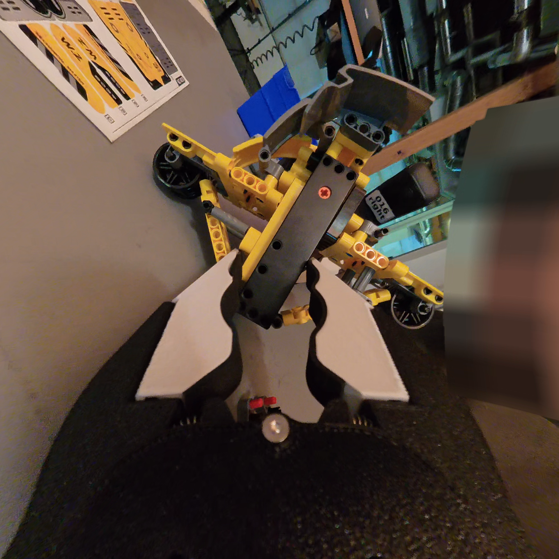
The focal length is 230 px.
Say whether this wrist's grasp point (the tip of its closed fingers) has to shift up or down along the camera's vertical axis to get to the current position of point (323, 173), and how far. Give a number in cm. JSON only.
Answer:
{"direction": "up", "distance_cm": 4.6}

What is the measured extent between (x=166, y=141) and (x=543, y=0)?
10.163ft

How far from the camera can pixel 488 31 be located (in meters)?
2.79

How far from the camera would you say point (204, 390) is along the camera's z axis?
0.07 meters

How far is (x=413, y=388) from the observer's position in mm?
64

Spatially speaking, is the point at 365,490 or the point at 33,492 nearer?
the point at 365,490

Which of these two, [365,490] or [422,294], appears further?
[422,294]

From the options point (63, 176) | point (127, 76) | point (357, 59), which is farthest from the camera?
point (357, 59)

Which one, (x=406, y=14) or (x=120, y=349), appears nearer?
(x=120, y=349)

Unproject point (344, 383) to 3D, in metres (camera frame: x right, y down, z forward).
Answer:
(0.018, 0.029, 0.066)

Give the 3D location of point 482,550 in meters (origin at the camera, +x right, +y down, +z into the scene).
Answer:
(0.032, 0.043, 0.037)

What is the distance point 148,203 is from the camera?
14.3cm

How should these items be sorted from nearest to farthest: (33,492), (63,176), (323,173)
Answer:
(33,492) → (63,176) → (323,173)

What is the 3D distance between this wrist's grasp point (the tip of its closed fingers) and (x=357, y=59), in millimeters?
1678

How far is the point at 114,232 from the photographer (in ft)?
0.38

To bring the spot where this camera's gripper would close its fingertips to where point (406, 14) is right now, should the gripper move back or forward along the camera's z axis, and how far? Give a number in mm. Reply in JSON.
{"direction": "forward", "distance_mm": 3528}

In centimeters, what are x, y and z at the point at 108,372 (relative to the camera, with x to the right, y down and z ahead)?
(-4.9, 2.7, 6.7)

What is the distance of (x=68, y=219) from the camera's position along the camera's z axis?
0.324 feet

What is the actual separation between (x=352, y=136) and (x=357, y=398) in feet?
0.44

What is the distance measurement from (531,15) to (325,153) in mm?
3323

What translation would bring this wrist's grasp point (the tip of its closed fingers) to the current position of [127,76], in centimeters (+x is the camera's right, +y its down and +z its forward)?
(-10.9, -13.2, 1.6)

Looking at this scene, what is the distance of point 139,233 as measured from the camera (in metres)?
0.13

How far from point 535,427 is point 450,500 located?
1.158 feet

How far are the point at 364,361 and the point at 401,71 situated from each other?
6.46m

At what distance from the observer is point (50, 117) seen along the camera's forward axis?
0.11 meters

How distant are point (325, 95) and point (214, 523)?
0.16 meters

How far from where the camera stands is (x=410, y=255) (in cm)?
308.0
